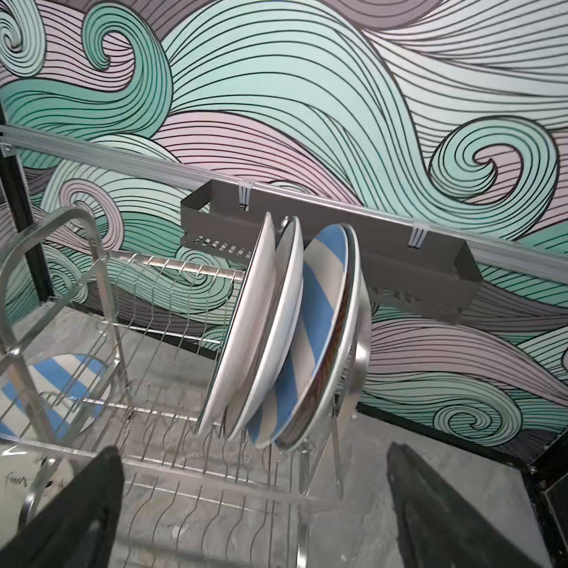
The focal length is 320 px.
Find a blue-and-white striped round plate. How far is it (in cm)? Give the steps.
Pixel: (314, 306)
Edge pixels: (269, 443), (340, 225)
Span in pixels = √((340 − 269)² + (443 − 225)²) = 229 px
True span ≈ 17.3 cm
Depth = focal length × true span ÷ span in pixels = 320 × 17.3 ÷ 229 = 24.2 cm
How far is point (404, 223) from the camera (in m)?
0.48
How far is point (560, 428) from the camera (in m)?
0.59
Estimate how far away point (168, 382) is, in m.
0.68
